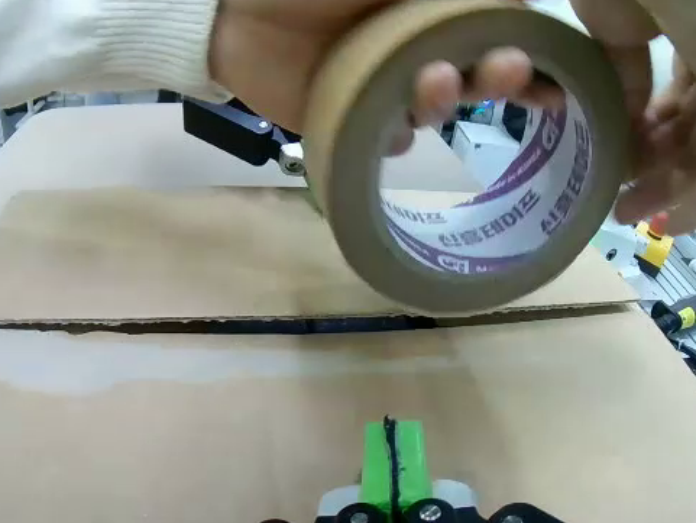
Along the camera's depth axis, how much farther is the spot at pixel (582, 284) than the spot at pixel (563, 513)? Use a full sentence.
Along the optical axis, the spot at pixel (582, 284) is offset behind the spot at pixel (563, 513) by 117 millimetres.
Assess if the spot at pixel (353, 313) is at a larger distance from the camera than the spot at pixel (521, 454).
Yep.
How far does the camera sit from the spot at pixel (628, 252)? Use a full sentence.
Relative to the camera, the spot at pixel (628, 252) sits at a depth of 737 millimetres.
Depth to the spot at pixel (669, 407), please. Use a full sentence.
The spot at pixel (669, 407) appears at a camera distance of 195 millimetres.
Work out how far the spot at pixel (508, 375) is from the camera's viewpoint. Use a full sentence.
The spot at pixel (508, 375) lies at roughly 195 millimetres from the camera.
